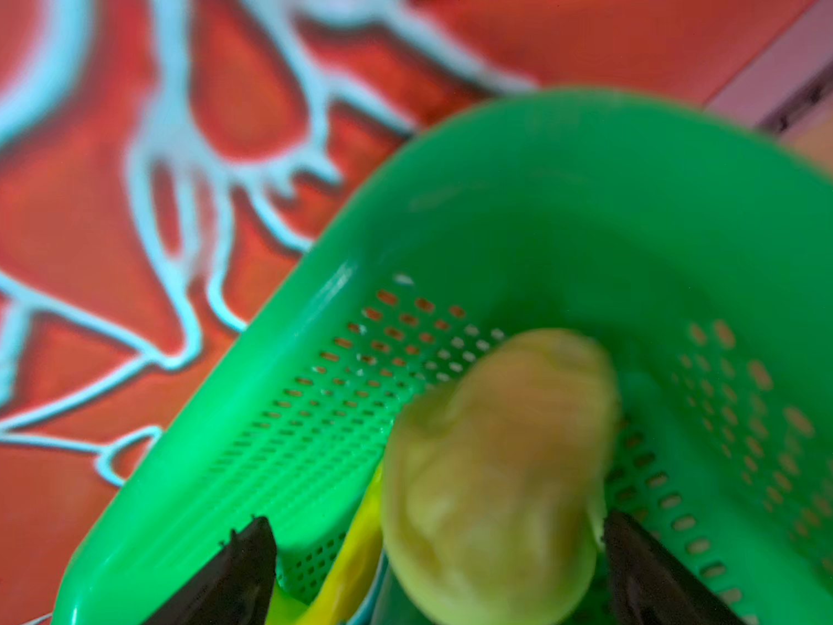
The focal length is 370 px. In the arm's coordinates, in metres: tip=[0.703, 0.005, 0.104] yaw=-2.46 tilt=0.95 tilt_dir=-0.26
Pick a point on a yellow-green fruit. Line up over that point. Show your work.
Yellow-green fruit: at (481, 581)
Spot straight below the gripper: (443, 531)
Gap right in the picture ≈ 0.008 m
Gap up in the picture ≈ -0.011 m
Picture right, in the arm's axes = (cos(yaw), sin(yaw)) = (cos(-2.46), sin(-2.46)) = (-0.777, -0.630)
Picture up, in the arm's axes = (-sin(yaw), cos(yaw)) = (0.630, -0.777)
Move = gap right * picture right + gap up * picture up = 0.008 * (-0.777, -0.630) + (-0.011) * (0.630, -0.777) = (-0.013, 0.004) m
New position = tip + move = (0.703, 0.005) + (-0.013, 0.004) = (0.690, 0.009) m
Distance to move = sqrt((-0.013)^2 + 0.004^2) = 0.014 m
Lined up already (within 0.02 m)? 0.014 < 0.02, so yes
